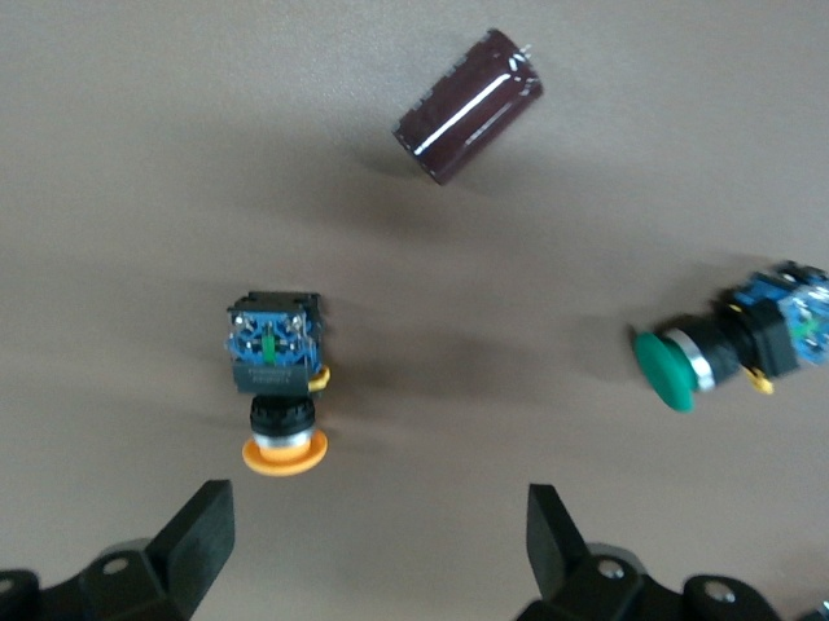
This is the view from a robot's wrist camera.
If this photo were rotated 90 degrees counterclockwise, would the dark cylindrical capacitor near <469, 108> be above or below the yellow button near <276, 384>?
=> above
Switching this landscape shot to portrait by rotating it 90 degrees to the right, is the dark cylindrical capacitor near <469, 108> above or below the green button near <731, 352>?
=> above
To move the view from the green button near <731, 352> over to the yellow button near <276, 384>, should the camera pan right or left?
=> left
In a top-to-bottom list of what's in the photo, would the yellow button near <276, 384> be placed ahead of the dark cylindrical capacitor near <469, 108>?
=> no
